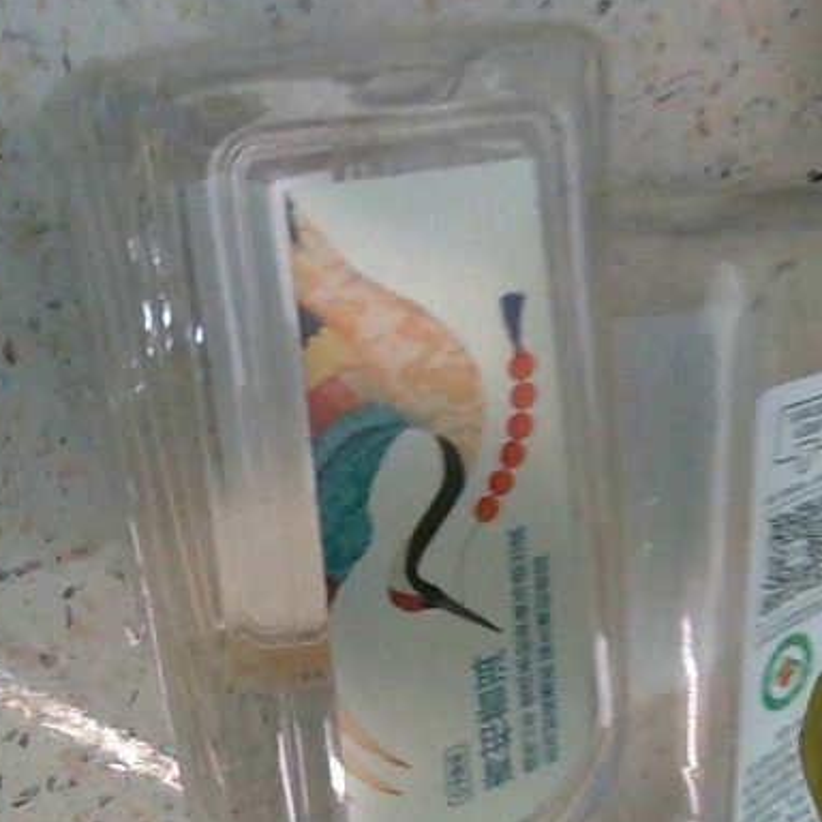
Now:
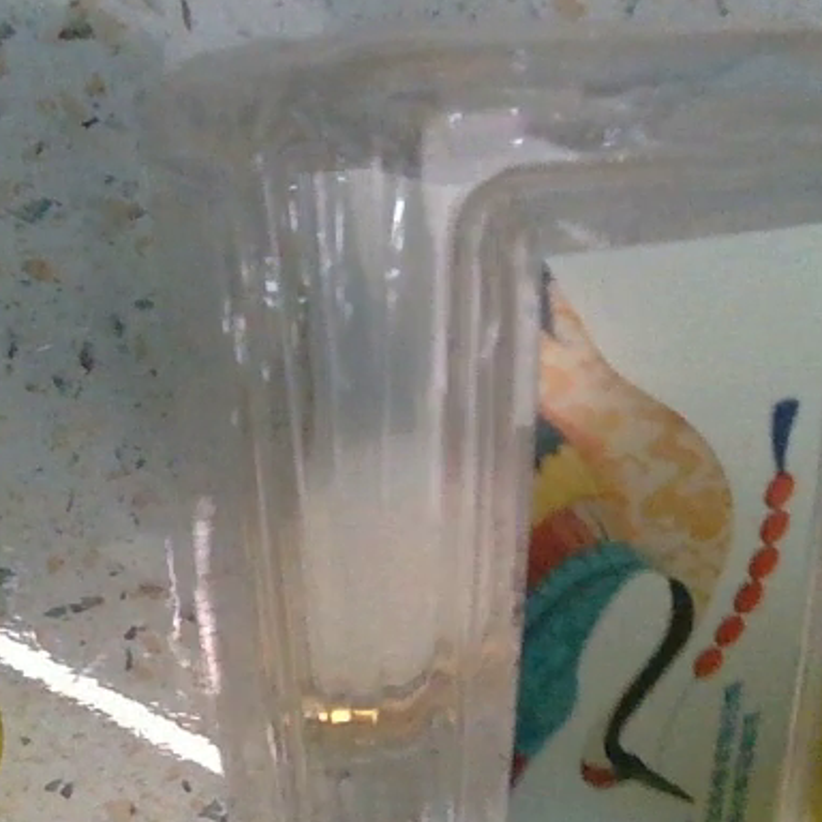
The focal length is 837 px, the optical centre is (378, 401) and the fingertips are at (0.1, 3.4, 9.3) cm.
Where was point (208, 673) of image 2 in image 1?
[145, 625]
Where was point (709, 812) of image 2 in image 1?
[518, 642]
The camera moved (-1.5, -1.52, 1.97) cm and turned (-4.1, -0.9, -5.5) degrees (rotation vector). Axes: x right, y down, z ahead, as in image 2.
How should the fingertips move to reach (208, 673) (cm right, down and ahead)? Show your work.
Match in image 1: (145, 625)
Lens distortion: small
Without the rotation = (145, 625) rotated by (4.1, 0.9, 5.5) degrees = (145, 539)
Shift in y = 539 − 673 = -134 px
Pixels from centre = 539 − 401 = 138 px
Depth = (focal length × move down − pixels from centre × move ahead) ÷ shift = (837 × (-1.52) − 138 × 1.97) ÷ (-134) = (-1272.24 − 271.86) ÷ (-134) = -1544.1 ÷ (-134) = 11.5 cm
Right of the camera = (x − centre x) × depth ÷ focal length = (208 − 378) × 11.5 ÷ 837 = -2.3 cm
Down from the camera = (y − centre y) × depth ÷ focal length = (673 − 401) × 11.5 ÷ 837 = 3.7 cm
Offset = (right, down, depth) − fingertips = (-2.3, 3.7, 11.5) − (0.1, 3.4, 9.3) = (-2.4, 0.3, 2.2) cm
Between the fingers? no
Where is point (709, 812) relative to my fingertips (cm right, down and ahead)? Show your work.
Match in image 1: (518, 642)
Lens distortion: small
Without the rotation = (518, 642) rotated by (4.1, 0.9, 5.5) degrees = (508, 592)
Shift in y = 592 − 812 = -220 px
Pixels from centre = 592 − 401 = 191 px
Depth = (focal length × move down − pixels from centre × move ahead) ÷ shift = (837 × (-1.52) − 191 × 1.97) ÷ (-220) = (-1272.24 − 376.27) ÷ (-220) = -1648.51 ÷ (-220) = 7.5 cm
Right of the camera = (x − centre x) × depth ÷ focal length = (709 − 378) × 7.5 ÷ 837 = 3.0 cm
Down from the camera = (y − centre y) × depth ÷ focal length = (812 − 401) × 7.5 ÷ 837 = 3.7 cm
Offset = (right, down, depth) − fingertips = (3.0, 3.7, 7.5) − (0.1, 3.4, 9.3) = (2.9, 0.3, -1.8) cm
Between the fingers? maybe
